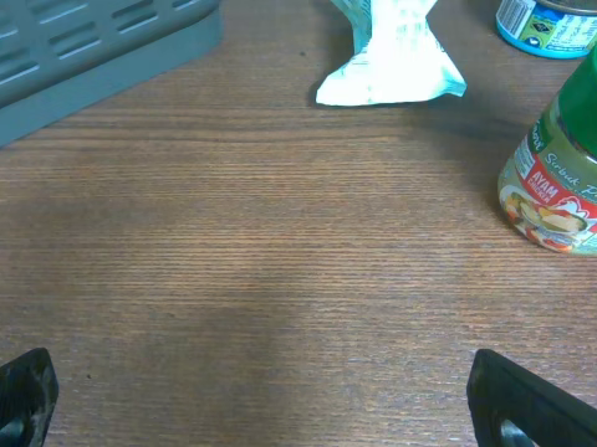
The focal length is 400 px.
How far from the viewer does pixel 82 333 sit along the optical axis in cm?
18.2

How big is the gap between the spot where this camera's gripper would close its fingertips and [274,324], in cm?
9.4

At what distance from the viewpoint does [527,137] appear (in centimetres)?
19.8

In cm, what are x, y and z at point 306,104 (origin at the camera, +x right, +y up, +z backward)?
(0.5, 7.7, -26.2)

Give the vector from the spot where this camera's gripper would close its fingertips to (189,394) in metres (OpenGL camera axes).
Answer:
(-0.039, -0.039, -0.076)

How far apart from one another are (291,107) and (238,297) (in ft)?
0.43

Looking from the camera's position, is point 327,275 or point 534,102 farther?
point 534,102

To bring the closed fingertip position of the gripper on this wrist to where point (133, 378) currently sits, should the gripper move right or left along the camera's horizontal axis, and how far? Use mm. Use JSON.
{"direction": "left", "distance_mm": 65}

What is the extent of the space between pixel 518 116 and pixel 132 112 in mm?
244

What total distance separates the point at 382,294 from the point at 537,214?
82 mm

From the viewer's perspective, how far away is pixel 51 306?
187mm

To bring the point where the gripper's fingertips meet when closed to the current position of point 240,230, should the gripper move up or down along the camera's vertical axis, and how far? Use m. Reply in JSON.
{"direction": "up", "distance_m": 0.031}

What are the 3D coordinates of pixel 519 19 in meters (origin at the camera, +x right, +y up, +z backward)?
(0.149, 0.139, -0.283)

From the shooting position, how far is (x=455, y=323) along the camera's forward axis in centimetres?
19.2

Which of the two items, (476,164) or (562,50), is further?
(562,50)

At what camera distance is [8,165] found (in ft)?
0.75

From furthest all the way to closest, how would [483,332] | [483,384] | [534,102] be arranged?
[534,102] → [483,332] → [483,384]

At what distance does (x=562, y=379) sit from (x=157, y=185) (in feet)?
0.71

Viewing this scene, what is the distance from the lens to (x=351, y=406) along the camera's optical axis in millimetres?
171

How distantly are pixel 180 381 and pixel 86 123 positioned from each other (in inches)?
6.93

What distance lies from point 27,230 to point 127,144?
0.07 m

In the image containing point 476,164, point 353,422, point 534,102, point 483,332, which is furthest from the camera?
point 534,102

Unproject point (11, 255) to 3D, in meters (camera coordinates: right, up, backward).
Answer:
(-0.151, -0.017, -0.200)

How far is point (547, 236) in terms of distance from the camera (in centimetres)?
20.3

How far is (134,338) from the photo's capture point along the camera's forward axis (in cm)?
18.2

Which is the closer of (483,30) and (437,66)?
(437,66)

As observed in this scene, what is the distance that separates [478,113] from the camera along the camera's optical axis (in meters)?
0.26
